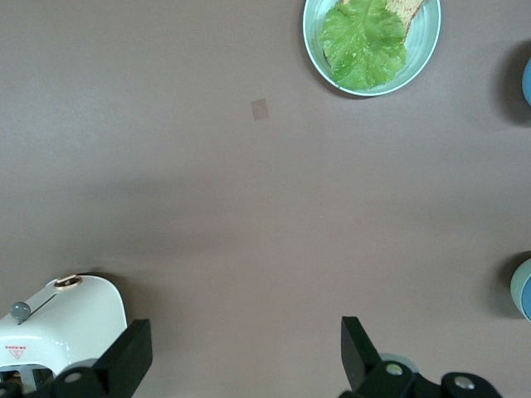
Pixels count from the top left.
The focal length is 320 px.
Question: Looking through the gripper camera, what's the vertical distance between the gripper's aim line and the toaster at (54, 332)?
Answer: Just 12.9 cm down.

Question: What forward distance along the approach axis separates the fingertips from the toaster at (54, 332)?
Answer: Around 24.2 cm forward.

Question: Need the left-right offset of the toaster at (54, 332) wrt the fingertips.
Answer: Close to 27.0 cm to the left.

